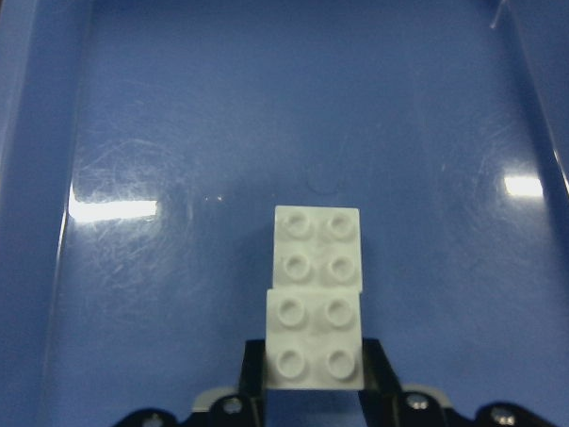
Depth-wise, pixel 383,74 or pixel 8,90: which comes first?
pixel 8,90
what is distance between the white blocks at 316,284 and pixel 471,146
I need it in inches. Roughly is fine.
4
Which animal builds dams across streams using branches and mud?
A beaver.
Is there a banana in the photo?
No, there is no banana in view.
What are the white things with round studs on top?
They look like toy building blocks.
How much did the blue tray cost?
The photo doesn't show what it cost, so I can't tell.
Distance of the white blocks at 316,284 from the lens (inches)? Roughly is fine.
6
